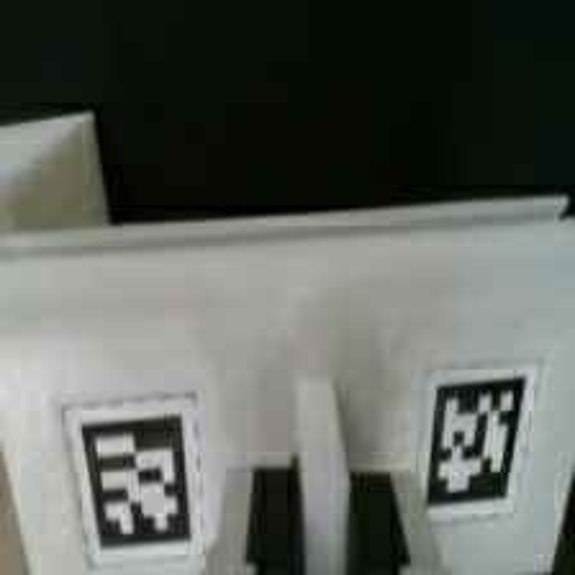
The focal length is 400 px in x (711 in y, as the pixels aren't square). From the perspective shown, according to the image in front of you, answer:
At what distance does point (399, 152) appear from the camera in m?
0.14

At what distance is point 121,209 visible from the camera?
0.440 feet

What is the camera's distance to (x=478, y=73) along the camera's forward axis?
0.13 meters

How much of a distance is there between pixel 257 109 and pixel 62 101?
6.0 cm

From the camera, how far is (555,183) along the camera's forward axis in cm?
14.0

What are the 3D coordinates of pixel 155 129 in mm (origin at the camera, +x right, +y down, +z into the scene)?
(-43, -27, 129)

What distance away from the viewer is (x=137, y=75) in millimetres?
125

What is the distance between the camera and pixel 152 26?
0.402 ft

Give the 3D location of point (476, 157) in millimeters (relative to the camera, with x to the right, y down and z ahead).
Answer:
(62, -24, 136)

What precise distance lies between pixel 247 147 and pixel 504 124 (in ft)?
0.28

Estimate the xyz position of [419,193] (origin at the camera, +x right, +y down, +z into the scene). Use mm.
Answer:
(44, -17, 138)

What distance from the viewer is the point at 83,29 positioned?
0.12 meters

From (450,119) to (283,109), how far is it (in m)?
0.06

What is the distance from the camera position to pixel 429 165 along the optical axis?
0.447ft

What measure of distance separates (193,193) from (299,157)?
35 mm

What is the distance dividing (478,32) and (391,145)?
32mm

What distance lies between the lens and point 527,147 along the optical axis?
13.6cm
